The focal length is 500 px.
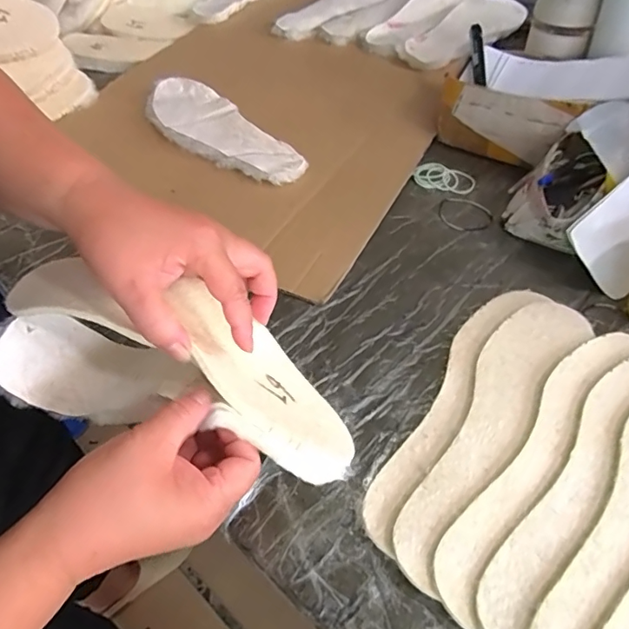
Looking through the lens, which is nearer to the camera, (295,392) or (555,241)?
(295,392)

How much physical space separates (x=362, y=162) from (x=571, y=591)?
54.5cm

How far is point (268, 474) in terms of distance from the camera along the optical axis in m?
0.366

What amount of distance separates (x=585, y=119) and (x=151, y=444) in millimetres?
496

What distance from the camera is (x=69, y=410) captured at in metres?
0.356

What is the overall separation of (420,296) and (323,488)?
0.721 ft

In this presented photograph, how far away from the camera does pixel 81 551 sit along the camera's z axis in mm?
241

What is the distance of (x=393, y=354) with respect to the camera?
44.5 cm

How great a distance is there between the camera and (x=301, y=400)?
359 mm

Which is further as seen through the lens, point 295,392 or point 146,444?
point 295,392

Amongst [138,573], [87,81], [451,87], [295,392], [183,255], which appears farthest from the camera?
[138,573]

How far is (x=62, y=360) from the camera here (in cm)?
36.8

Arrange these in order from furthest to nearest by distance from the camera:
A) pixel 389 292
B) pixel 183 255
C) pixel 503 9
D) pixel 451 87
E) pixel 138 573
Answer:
pixel 138 573 > pixel 503 9 > pixel 451 87 > pixel 389 292 > pixel 183 255

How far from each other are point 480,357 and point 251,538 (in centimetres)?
23.2

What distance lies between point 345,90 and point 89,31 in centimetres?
48.2

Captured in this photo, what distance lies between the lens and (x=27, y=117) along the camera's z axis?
31.8cm

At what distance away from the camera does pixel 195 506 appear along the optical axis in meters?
0.259

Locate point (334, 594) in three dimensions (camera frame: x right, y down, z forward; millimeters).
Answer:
(12, 176, 313)

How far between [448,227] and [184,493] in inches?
16.56

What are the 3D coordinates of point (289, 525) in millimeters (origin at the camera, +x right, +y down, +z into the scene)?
(-17, 144, 342)

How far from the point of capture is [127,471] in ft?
0.830

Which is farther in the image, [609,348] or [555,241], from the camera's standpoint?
[555,241]

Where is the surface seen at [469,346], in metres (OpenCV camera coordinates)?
(0.136, 0.028, 0.439)
